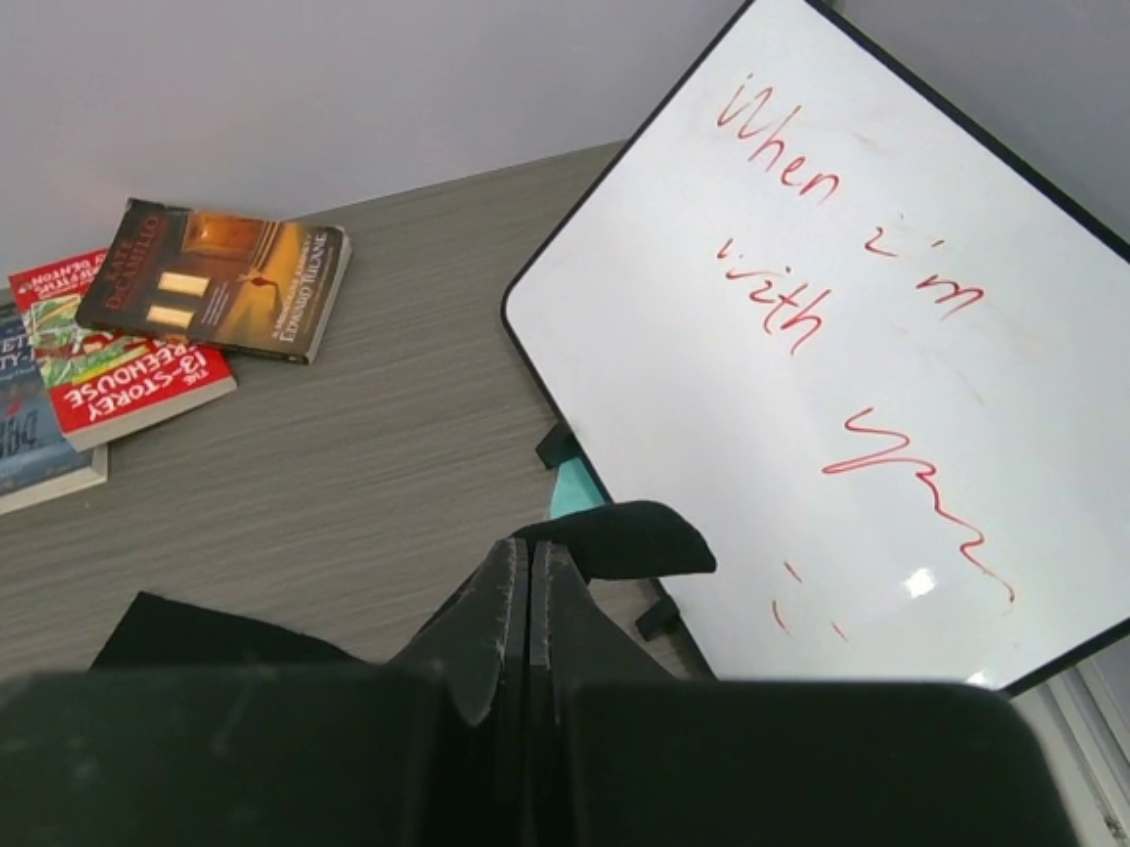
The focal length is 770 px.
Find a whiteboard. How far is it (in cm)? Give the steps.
Location: (820, 323)
Endpoints: (595, 187), (1125, 629)
Size in the image = sqrt((1125 - 595)^2 + (629 - 187)^2) = 690 px
Real size: about 41.2 cm
Depth = focal length * real size / size in the image = 770 * 41.2 / 690 = 46.0 cm
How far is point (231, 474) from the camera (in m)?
0.589
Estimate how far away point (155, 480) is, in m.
0.594
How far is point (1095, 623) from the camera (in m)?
0.334
